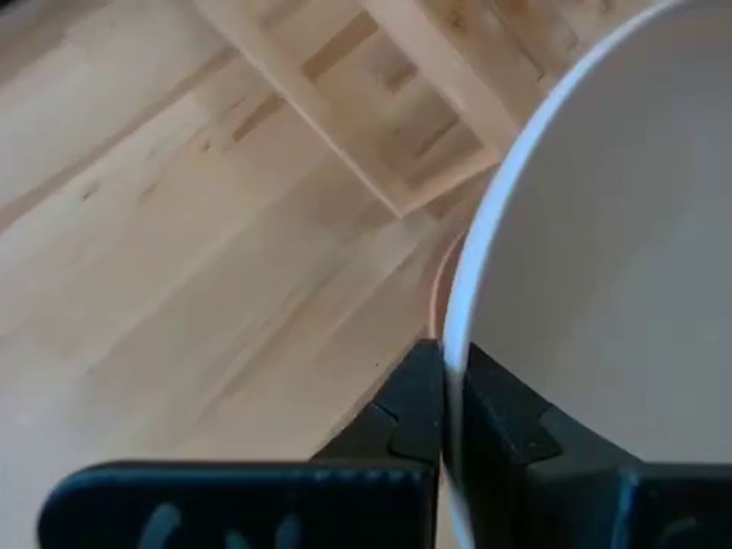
The distance between the lens and pixel (189, 58) is 0.333 metres.
In camera coordinates, pixel (418, 439) has a depth of 0.063 metres.
The distance separating pixel (604, 322) and pixel (418, 439) is roughly 0.085 metres.
